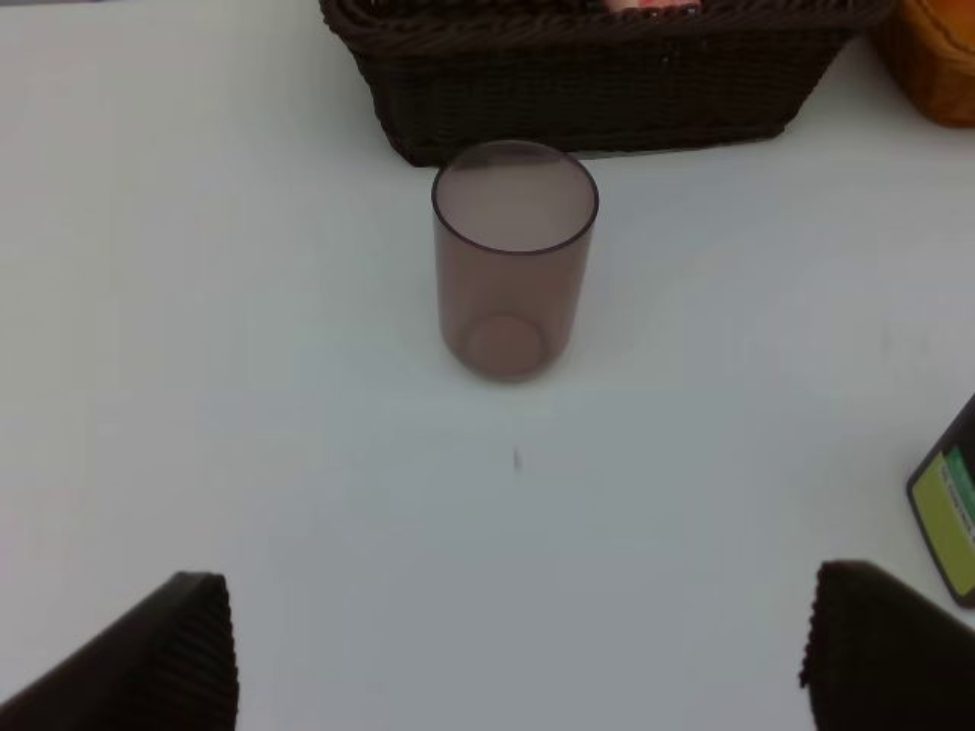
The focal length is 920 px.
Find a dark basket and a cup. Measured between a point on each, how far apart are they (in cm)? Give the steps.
Dark basket: at (567, 75), depth ≈ 47.4 cm
Cup: at (515, 204), depth ≈ 39.9 cm
Gap across the image ≈ 8.4 cm
Depth gap = 47.4 − 39.9 = 7.5 cm
Straight-line distance = √(gap across the image² + depth gap²) = √(8.4² + 7.5²) = 11.3 cm
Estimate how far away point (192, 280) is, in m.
0.464
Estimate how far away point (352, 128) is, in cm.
54.0
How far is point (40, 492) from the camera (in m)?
0.389
